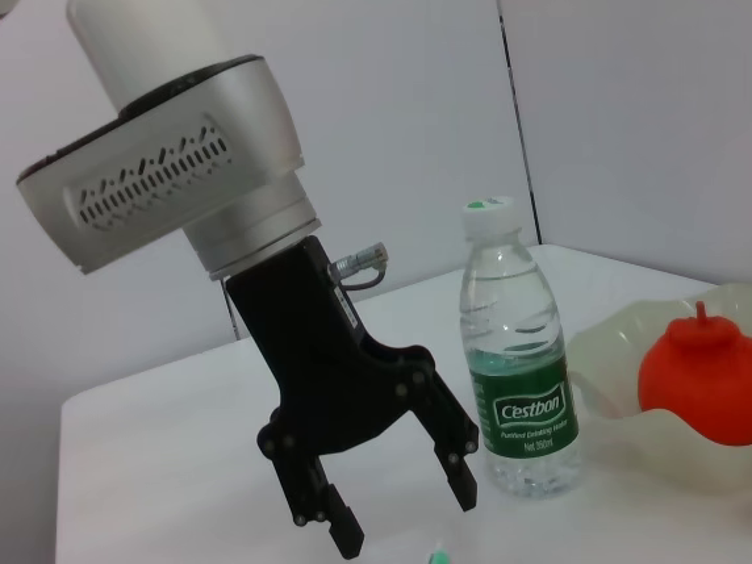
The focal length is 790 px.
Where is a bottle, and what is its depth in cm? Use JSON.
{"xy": [519, 381], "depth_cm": 45.5}
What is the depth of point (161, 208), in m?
0.326
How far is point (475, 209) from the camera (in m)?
0.446
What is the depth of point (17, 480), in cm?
83.5
